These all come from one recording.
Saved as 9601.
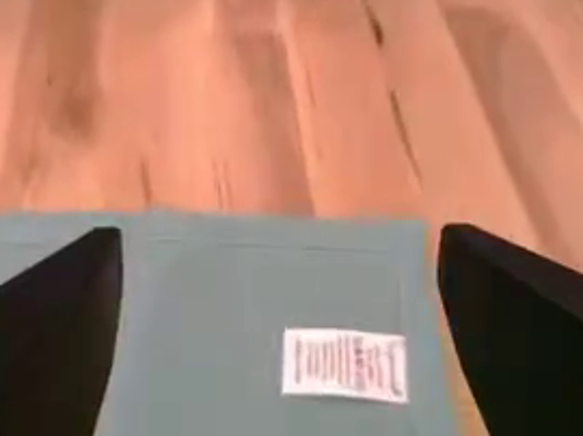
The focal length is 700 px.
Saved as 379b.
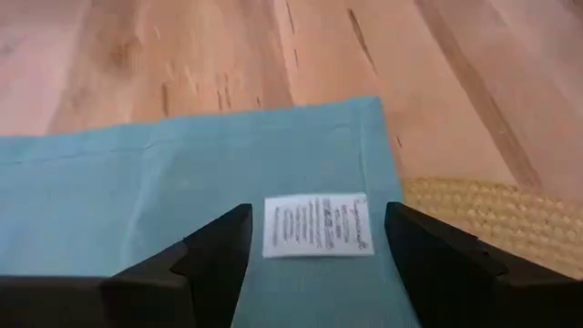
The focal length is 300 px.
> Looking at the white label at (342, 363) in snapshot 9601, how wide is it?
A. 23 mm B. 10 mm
A
